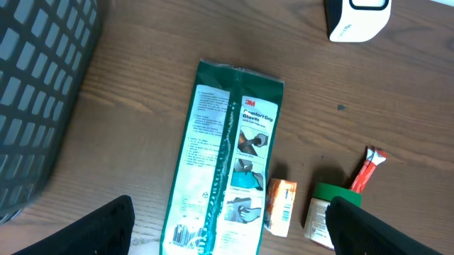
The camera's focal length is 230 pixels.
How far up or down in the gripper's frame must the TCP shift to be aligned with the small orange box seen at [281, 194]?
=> 6.0 inches down
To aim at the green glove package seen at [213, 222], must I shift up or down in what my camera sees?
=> down
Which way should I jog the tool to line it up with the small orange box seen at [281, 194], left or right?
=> right
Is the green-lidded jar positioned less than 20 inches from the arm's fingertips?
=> yes
